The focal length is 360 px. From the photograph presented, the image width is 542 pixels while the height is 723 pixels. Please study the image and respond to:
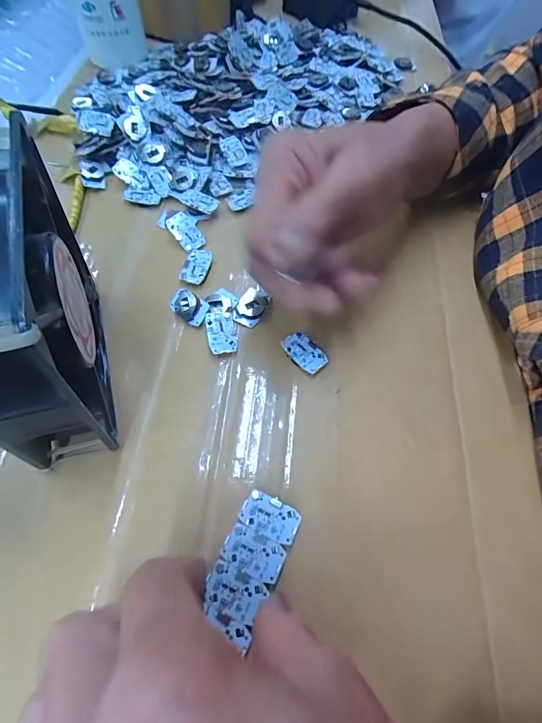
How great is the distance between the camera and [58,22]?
0.407 metres

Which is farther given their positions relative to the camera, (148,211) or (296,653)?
(148,211)

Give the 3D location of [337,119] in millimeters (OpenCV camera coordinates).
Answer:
(64, -234, 347)

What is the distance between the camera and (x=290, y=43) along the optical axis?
15.49 inches

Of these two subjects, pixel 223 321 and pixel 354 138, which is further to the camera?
pixel 223 321

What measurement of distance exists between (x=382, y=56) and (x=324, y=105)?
0.442 ft

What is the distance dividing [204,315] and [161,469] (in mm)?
100

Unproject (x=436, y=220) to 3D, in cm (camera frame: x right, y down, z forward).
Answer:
(14.1, -12.0, 30.6)

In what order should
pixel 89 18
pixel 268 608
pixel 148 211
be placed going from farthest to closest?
1. pixel 89 18
2. pixel 148 211
3. pixel 268 608

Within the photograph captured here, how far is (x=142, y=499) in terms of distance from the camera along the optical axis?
7.47 inches

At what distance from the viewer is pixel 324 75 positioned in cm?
37.7

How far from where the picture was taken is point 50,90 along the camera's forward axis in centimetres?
36.8

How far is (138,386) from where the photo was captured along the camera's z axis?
220 millimetres

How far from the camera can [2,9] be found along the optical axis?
1.228 ft

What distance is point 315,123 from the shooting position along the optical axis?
13.32 inches

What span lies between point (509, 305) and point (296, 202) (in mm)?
149

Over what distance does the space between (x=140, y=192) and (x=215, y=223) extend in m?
0.069

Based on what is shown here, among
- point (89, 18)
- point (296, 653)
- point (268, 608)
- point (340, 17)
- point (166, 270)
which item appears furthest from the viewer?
point (340, 17)

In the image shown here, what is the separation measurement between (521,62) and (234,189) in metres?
0.245

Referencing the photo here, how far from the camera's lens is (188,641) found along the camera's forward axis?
0.088 meters

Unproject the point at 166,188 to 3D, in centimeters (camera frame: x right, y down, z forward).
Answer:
(-8.5, -14.1, 29.3)

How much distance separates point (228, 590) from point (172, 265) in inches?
8.17

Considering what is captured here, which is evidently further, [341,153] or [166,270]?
[166,270]
